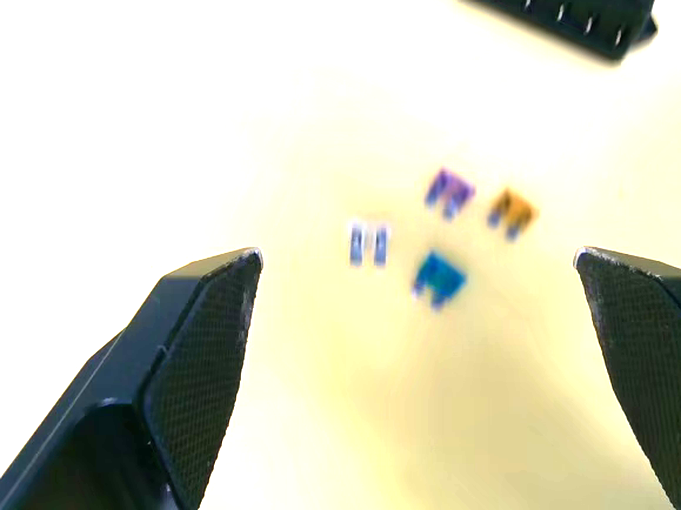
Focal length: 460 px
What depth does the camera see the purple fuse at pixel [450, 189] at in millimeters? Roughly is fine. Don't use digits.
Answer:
Two hundred four millimetres.
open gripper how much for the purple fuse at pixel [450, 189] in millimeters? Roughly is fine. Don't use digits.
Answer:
Eighteen millimetres.
